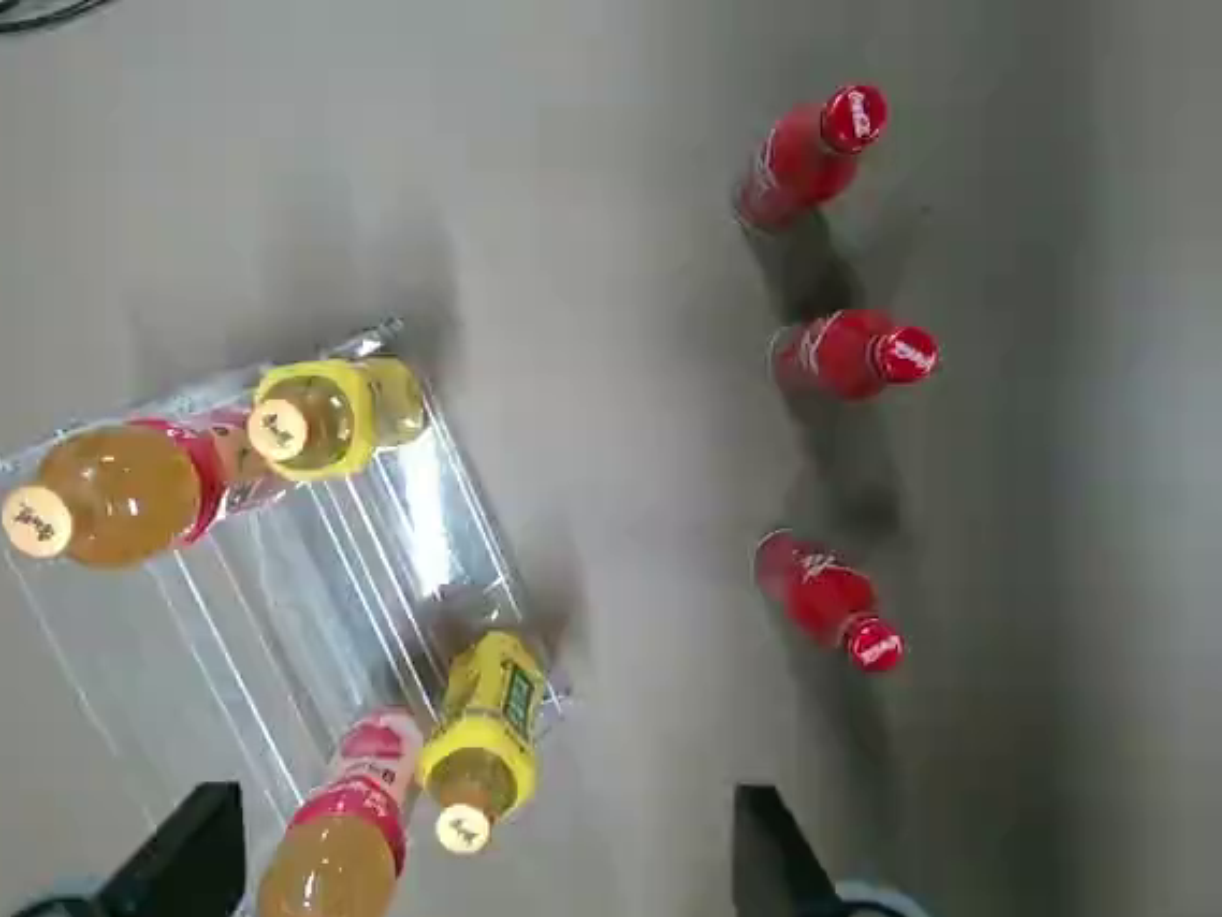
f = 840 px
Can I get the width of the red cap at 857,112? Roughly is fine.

~3 cm

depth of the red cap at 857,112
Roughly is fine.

~38 cm

